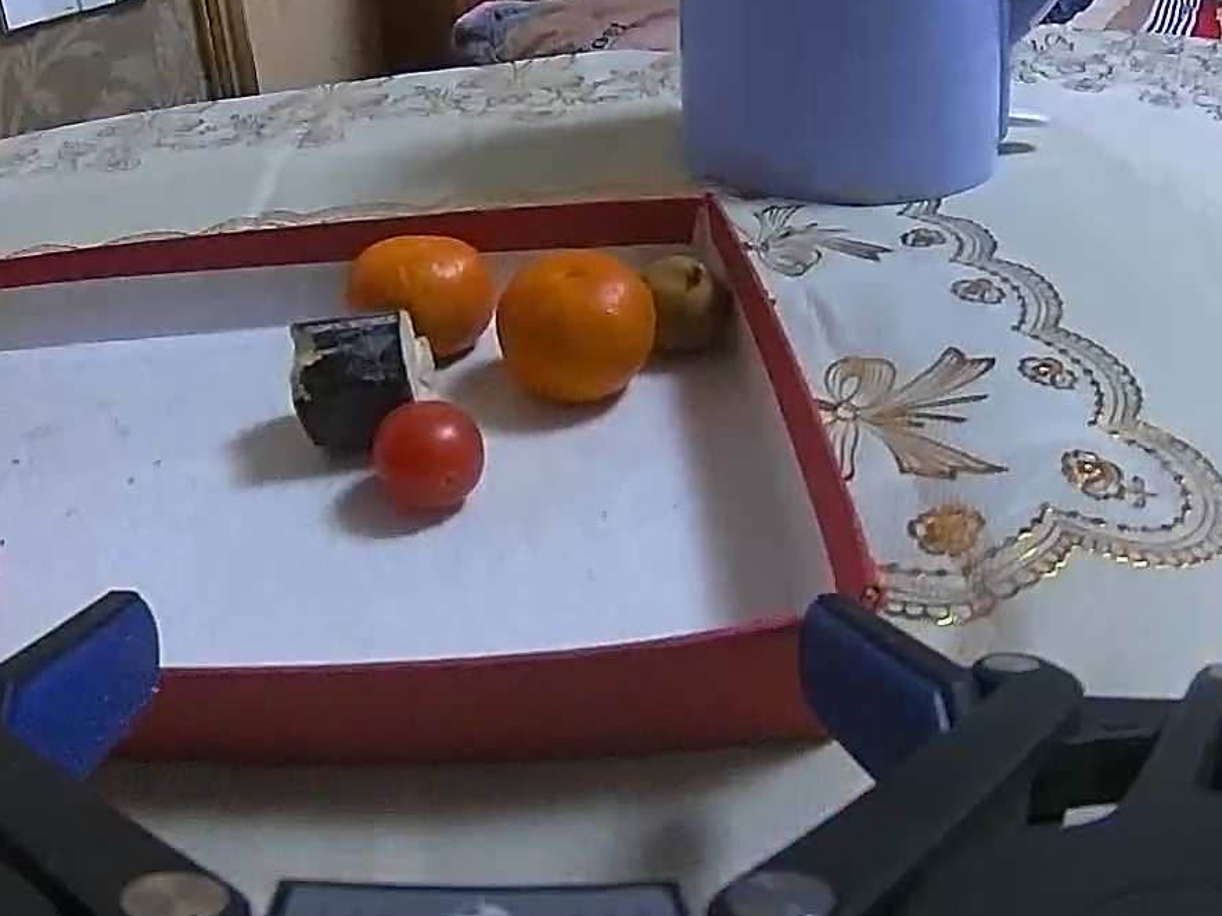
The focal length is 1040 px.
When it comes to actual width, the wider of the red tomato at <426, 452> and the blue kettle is the blue kettle.
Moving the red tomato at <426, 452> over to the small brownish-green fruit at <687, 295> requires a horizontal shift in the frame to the right.
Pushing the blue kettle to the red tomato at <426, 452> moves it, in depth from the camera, closer
